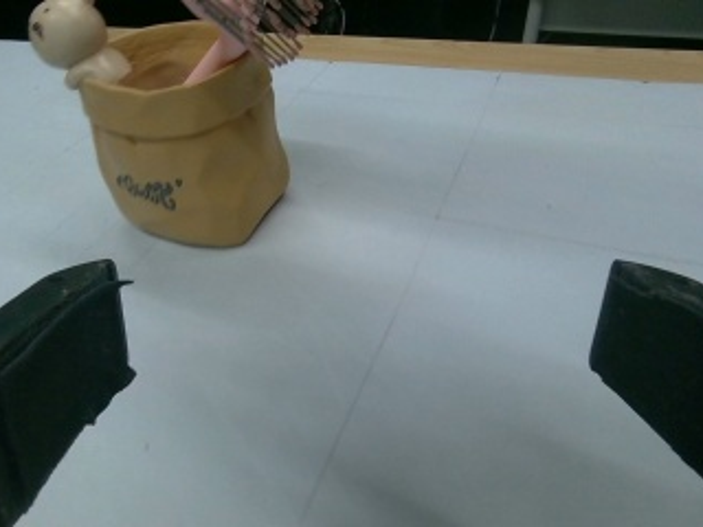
**Depth to the point at (150, 363), please. Reply in plain English.**
The camera is 0.170 m from the point at (150, 363).

**What's the spatial distance between the point at (128, 119) and the point at (286, 124)? Reply in plain English.**
I get 0.132 m.

**How far is the point at (128, 119) from where the picture was taken? Reply in plain English.**
Roughly 0.169 m.

**Compared with the point at (684, 503), is the point at (174, 378) closer to the camera? Yes or no?**
no

**Camera-to-point at (286, 124) range? Reply in plain English.**
0.289 m or so.

